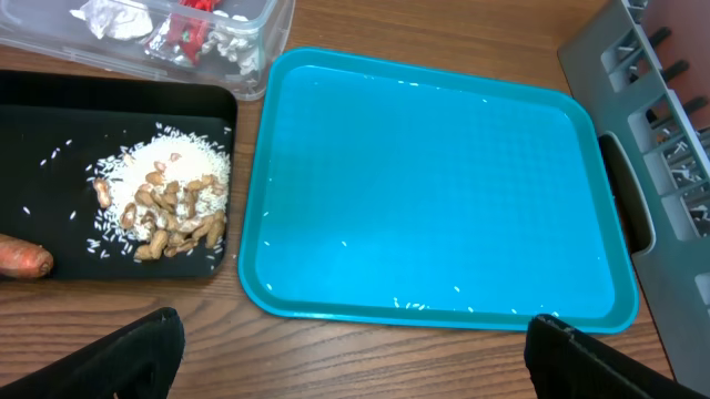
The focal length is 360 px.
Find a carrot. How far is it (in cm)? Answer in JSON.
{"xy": [26, 258], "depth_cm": 26.8}
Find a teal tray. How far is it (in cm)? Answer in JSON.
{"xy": [433, 222], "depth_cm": 38.2}
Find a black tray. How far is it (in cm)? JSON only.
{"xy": [100, 112], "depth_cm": 35.4}
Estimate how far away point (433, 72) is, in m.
0.444
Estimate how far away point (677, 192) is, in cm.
37.8
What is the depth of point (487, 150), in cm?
43.2
